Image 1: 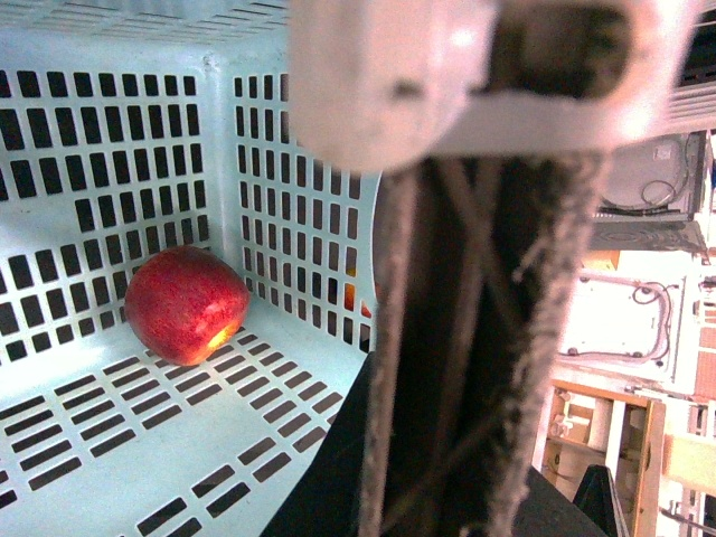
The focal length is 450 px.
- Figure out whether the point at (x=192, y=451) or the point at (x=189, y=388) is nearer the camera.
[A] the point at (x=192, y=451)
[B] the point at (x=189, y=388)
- A
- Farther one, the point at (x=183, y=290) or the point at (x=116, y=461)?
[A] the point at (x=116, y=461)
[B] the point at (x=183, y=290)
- B
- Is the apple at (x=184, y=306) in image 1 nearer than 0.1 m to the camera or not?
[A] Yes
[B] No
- B
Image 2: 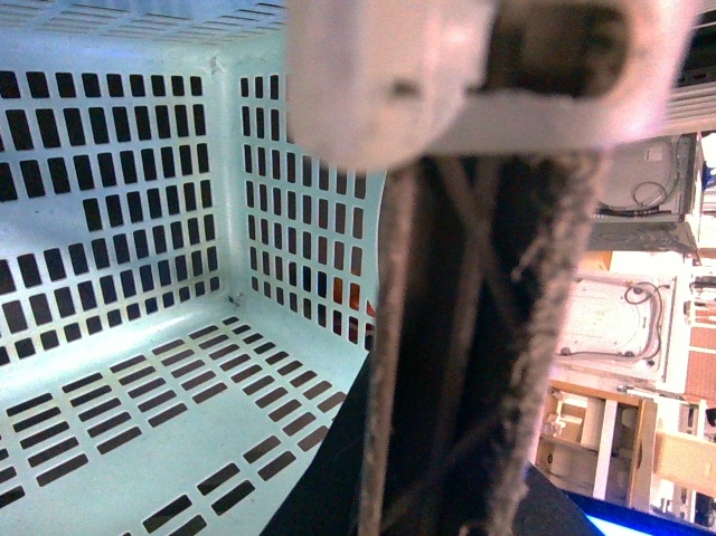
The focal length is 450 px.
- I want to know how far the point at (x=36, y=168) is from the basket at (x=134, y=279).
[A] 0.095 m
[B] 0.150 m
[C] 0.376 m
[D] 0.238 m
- A
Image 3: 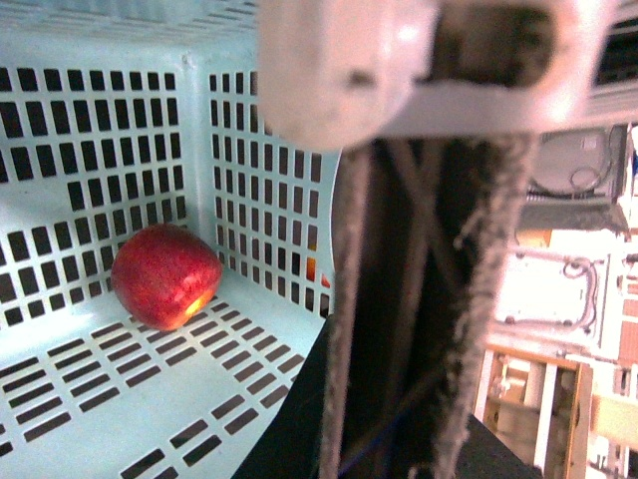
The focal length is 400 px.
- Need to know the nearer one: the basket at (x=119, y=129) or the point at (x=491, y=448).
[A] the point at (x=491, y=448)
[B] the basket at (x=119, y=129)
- A
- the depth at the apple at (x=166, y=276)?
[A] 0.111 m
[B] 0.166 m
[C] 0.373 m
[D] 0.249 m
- D
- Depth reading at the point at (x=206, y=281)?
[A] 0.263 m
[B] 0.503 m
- A
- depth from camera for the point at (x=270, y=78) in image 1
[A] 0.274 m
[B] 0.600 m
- A
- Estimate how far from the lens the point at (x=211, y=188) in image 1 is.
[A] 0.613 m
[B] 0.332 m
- B
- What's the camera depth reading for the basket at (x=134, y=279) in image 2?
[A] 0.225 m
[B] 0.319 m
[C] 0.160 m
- B
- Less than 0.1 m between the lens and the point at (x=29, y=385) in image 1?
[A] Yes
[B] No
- B
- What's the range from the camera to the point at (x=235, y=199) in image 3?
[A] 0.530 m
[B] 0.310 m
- B
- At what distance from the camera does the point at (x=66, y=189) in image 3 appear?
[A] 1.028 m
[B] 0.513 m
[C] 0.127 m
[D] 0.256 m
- D
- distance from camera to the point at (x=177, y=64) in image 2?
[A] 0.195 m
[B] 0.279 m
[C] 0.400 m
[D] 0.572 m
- B
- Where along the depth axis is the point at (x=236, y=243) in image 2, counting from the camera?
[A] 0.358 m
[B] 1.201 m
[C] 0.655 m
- A
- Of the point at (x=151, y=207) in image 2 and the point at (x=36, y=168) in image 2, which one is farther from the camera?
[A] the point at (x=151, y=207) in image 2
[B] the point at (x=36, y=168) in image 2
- A
